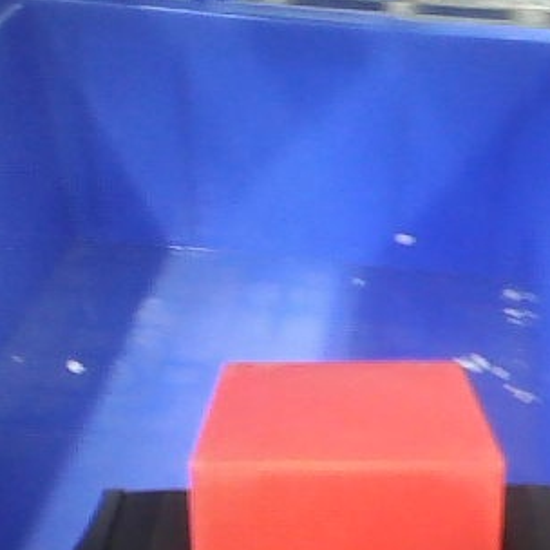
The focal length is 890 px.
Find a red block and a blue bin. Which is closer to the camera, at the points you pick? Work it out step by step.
Red block: pixel (350, 480), depth: about 9.7 cm
Blue bin: pixel (24, 256), depth: about 55.1 cm
Depths: 9.7 < 55.1
Closer to the camera: red block
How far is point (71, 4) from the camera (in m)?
0.536
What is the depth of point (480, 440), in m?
0.100
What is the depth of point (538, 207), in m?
0.545
